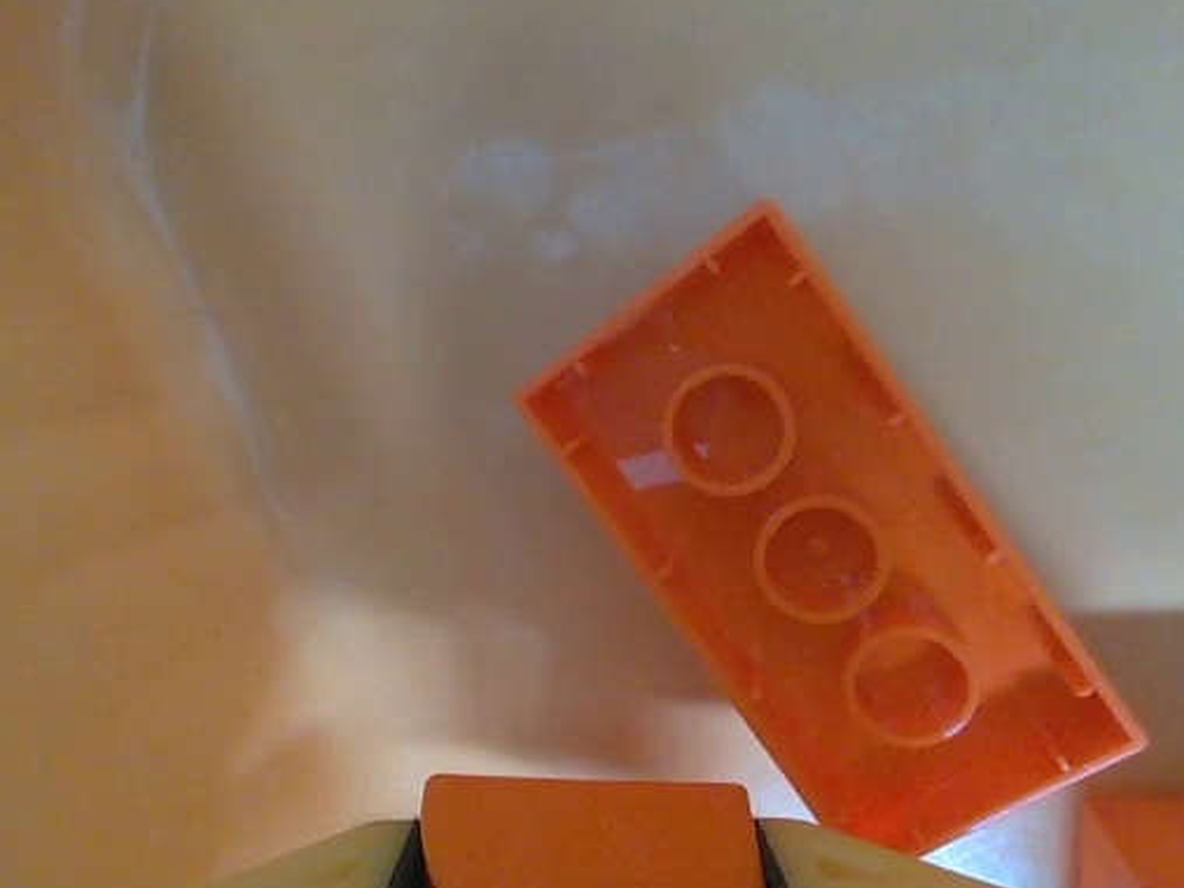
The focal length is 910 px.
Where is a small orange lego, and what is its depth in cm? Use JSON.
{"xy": [734, 426], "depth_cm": 8.9}
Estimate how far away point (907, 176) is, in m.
0.093
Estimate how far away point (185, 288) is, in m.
0.109
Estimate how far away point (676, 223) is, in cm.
9.9
